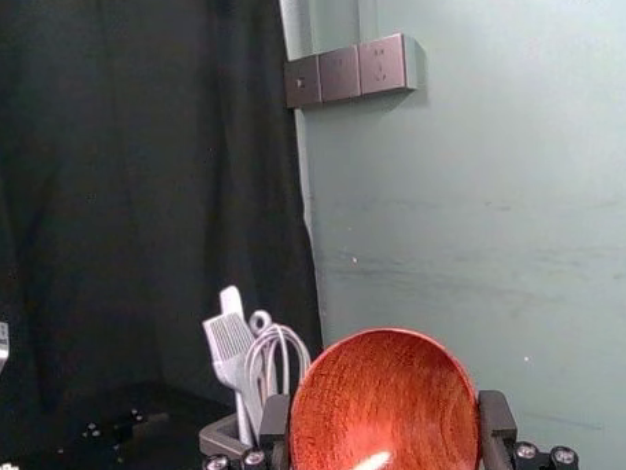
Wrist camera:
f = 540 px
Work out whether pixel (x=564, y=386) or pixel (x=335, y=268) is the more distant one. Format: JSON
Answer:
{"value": "pixel (x=335, y=268)"}
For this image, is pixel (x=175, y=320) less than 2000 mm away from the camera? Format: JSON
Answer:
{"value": true}
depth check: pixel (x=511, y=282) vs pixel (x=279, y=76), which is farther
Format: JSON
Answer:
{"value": "pixel (x=279, y=76)"}
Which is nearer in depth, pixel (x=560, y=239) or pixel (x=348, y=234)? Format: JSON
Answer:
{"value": "pixel (x=560, y=239)"}
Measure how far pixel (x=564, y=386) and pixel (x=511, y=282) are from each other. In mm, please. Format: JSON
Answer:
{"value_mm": 172}
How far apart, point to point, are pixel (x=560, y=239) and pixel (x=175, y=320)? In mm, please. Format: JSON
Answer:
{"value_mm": 662}
